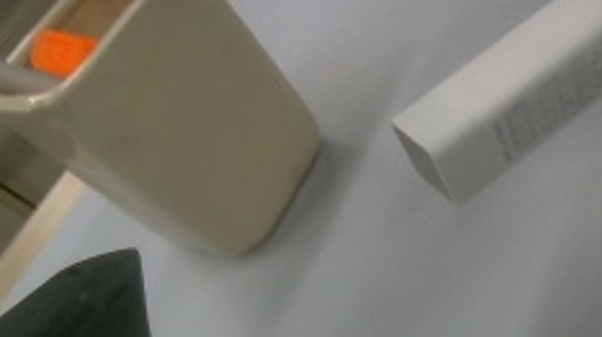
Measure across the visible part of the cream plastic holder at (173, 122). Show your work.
Real size: about 12.8 cm
Edge pixels: (54, 7), (299, 182)
Size in the image = sqrt((299 - 54)^2 + (182 - 7)^2) = 301 px
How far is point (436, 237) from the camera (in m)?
0.209
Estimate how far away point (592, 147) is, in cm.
19.6
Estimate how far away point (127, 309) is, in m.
0.083
